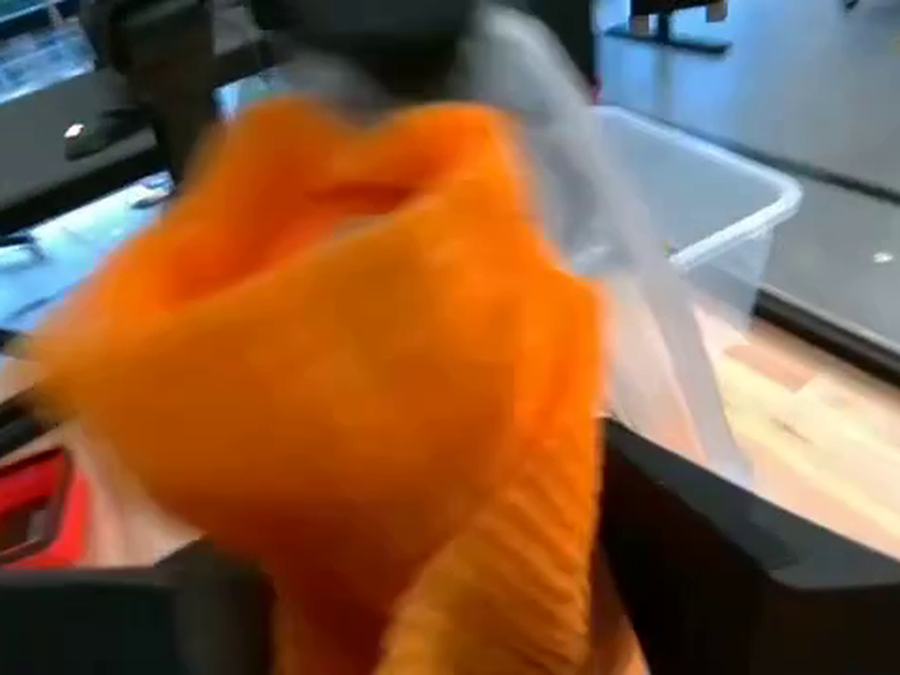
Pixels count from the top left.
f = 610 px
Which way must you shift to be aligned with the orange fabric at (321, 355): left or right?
Left, I think.
